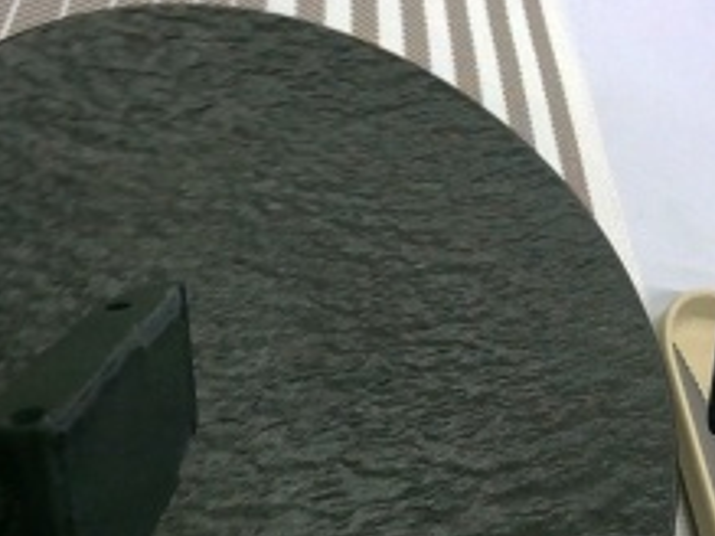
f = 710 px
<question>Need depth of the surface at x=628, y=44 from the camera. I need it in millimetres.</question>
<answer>Approximately 368 millimetres</answer>
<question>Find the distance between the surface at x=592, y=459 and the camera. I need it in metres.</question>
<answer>Approximately 0.19 metres</answer>
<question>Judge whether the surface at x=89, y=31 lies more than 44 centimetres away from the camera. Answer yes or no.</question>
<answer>No</answer>
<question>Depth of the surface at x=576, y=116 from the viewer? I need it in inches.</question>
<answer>Approximately 12 inches</answer>
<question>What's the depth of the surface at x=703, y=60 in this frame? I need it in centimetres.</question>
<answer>Approximately 40 centimetres</answer>
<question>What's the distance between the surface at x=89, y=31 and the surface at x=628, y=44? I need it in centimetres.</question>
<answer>Approximately 28 centimetres</answer>
